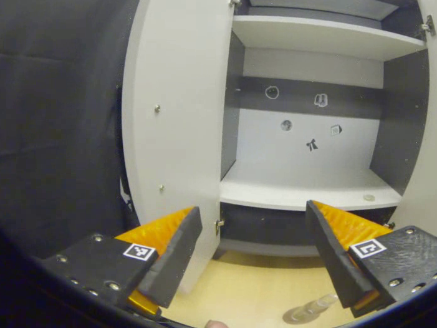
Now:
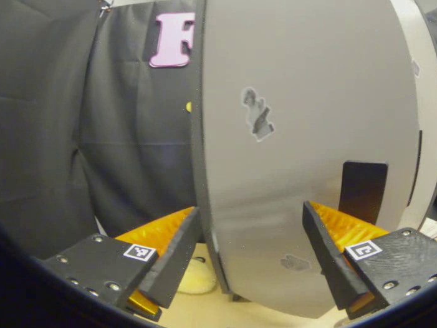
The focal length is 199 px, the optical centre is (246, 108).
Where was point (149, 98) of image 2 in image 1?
hidden
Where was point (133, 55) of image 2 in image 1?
hidden
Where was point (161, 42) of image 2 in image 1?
hidden
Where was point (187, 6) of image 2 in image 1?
out of view
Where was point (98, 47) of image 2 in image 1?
hidden
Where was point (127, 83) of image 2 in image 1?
hidden
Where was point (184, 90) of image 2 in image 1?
hidden
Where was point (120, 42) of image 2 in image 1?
hidden
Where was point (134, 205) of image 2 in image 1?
hidden
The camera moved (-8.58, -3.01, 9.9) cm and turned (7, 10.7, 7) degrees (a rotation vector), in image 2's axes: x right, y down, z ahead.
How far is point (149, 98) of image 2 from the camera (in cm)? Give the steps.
In image 1: hidden, so can't triangulate
Estimated depth ≈ 75.6 cm
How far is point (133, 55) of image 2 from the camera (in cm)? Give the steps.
In image 1: hidden, so can't triangulate
Estimated depth ≈ 77.3 cm
